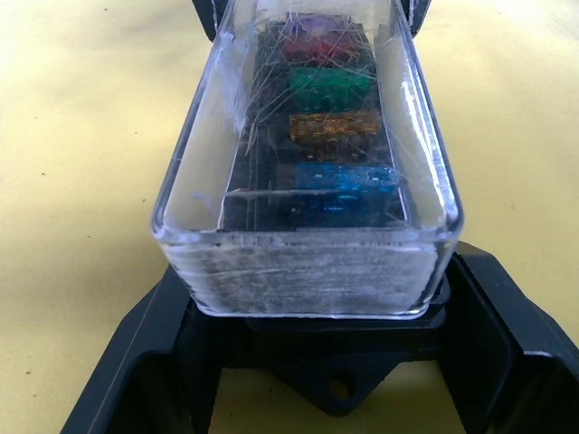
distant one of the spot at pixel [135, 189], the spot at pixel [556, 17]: the spot at pixel [556, 17]
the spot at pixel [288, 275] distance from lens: 55 mm
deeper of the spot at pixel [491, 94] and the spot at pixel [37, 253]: the spot at pixel [491, 94]
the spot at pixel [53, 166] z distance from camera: 118 mm
